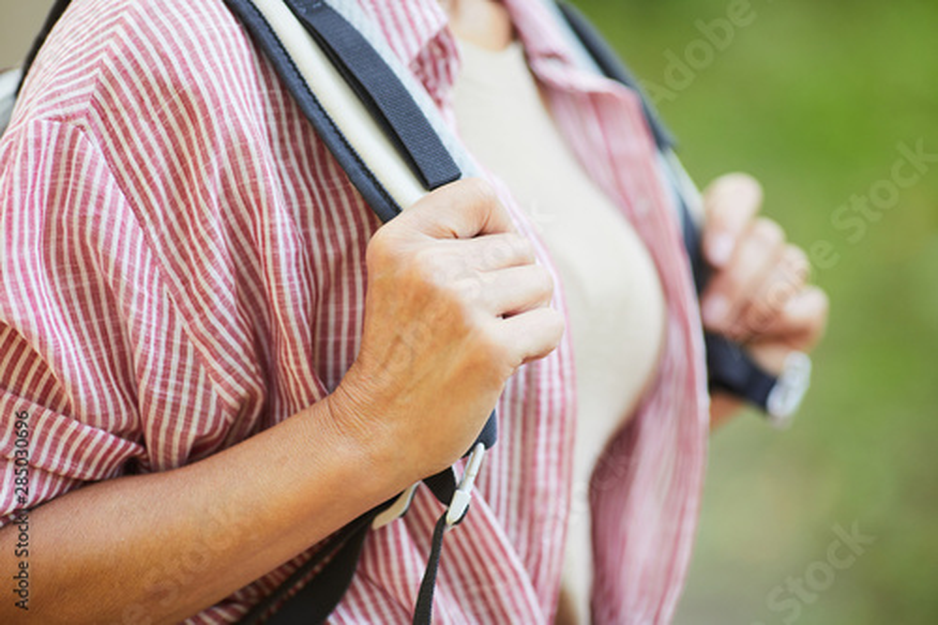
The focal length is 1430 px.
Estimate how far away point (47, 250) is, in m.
0.454
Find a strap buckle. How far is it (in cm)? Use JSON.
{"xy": [466, 487], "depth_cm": 47.5}
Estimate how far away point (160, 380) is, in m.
0.465
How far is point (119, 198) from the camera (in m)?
0.457
